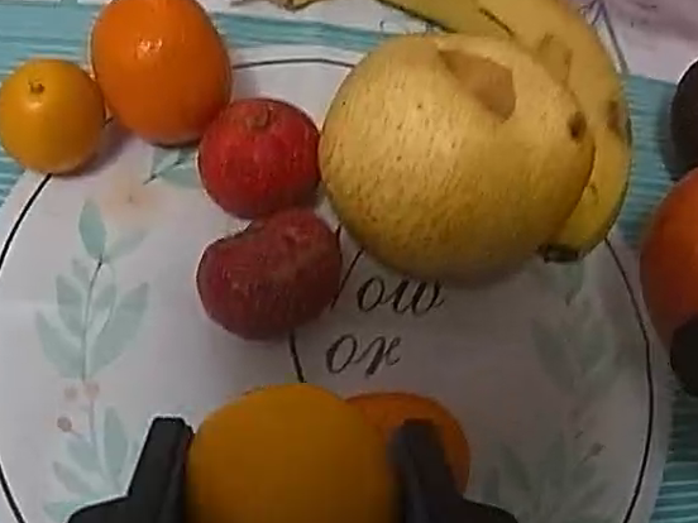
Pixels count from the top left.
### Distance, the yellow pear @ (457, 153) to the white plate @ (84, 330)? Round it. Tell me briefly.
About 11 cm apart.

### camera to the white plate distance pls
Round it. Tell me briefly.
Close to 20 cm.

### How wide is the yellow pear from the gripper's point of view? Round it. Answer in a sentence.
That'd be about 6 cm.

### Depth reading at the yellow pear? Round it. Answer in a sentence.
I'd estimate 17 cm.

